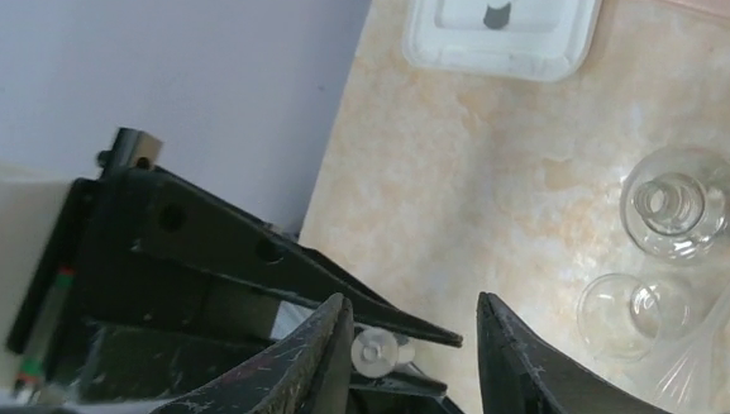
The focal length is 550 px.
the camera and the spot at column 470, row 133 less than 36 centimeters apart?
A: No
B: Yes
A: No
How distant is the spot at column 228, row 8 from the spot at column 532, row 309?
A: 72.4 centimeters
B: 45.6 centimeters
B: 45.6 centimeters
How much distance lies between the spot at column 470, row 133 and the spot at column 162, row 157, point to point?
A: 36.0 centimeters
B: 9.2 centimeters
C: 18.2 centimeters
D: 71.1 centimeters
A: 36.0 centimeters
